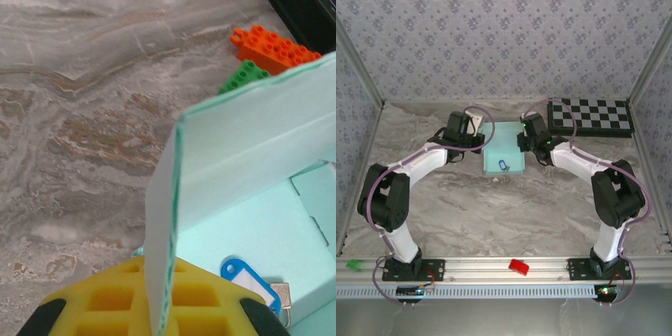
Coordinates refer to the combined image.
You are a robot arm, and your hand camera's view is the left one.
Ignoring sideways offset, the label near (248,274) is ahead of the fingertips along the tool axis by 7.9 cm.
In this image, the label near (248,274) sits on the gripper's right.
